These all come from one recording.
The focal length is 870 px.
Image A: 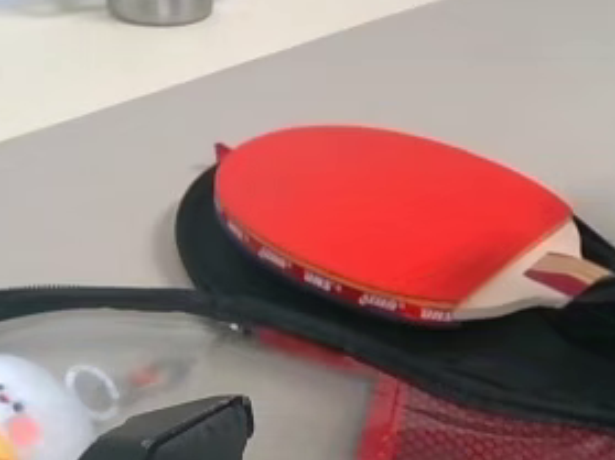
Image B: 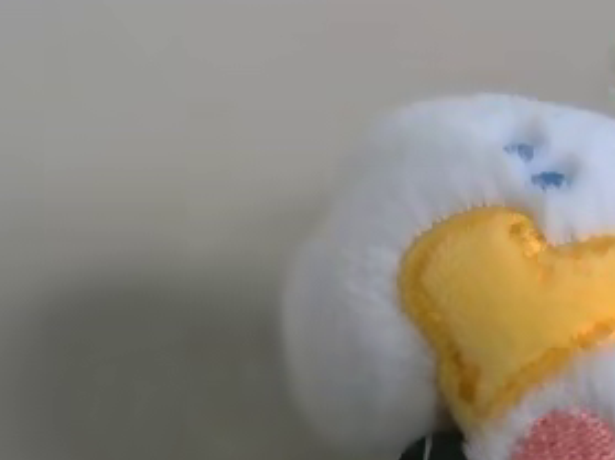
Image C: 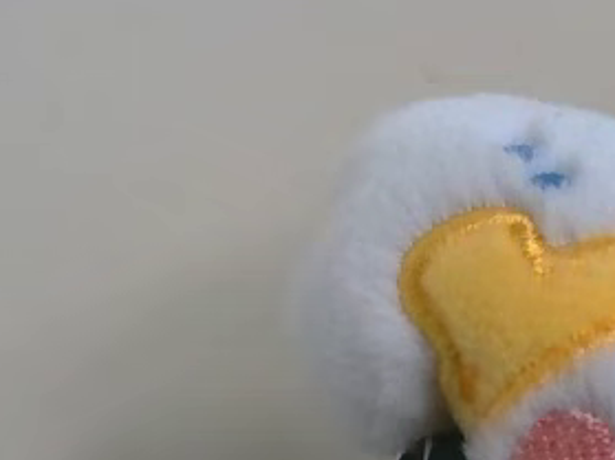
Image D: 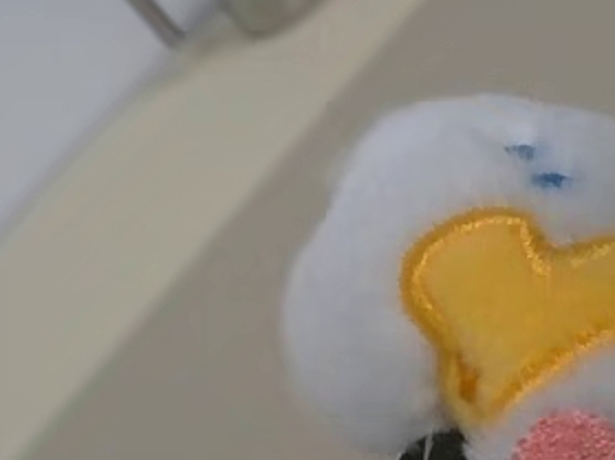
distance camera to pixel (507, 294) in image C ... 3.0 in
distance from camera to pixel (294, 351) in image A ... 13.4 in
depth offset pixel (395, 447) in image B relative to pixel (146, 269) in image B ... -2.1 in
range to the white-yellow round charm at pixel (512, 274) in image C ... 3.0 in
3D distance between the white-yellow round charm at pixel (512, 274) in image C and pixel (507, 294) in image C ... 0.1 in
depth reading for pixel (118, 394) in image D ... 14.0 in
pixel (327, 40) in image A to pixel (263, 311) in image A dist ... 14.1 in
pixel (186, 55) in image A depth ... 24.8 in
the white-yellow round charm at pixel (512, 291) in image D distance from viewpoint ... 3.1 in
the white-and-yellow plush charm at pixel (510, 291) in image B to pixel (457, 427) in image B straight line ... 0.5 in
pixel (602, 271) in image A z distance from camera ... 13.6 in
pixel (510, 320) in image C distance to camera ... 2.9 in
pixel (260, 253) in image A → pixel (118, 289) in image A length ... 2.2 in
